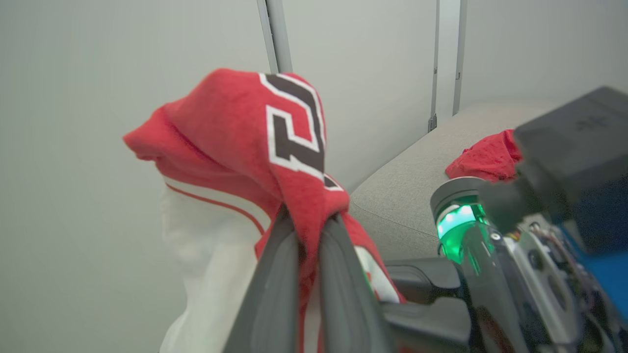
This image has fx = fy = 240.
Query: Length of the straight line joining pixel x=147, y=329 and pixel x=462, y=89, in cm?
Result: 173.1 centimeters.
Query: Estimate the real-world distance between pixel x=120, y=148 and pixel x=463, y=174. (in cm)
Result: 63.4 centimeters.
Query: What's the range from the camera to pixel x=463, y=174, in cm?
Result: 43.8 centimeters.
